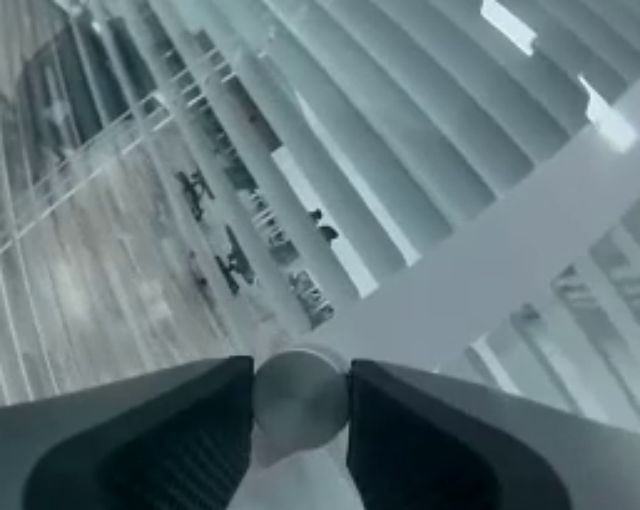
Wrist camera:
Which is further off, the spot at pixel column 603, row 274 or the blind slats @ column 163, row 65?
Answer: the blind slats @ column 163, row 65
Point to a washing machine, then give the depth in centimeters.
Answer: I don't see the washing machine anywhere in the frame.
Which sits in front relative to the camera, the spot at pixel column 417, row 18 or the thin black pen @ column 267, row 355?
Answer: I don't see the thin black pen anywhere in the frame.
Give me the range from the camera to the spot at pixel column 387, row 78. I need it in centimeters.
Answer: approx. 17.0 centimetres
